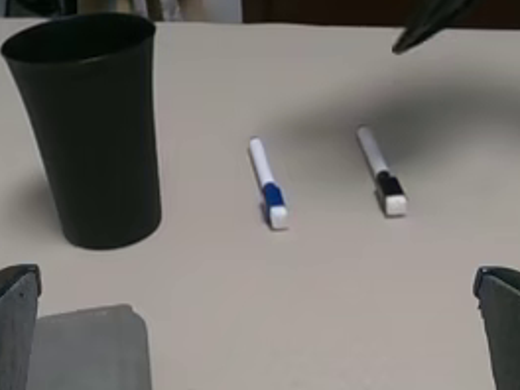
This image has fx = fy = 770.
Work out how long the cup near column 77, row 67 is. (in mm) Number only. 129
What's the distance from my viewpoint to the cup near column 77, row 67 (mm)? Number only. 367
Would the cup near column 77, row 67 make it through a 47 millimeters-wide passage? (Y/N) N
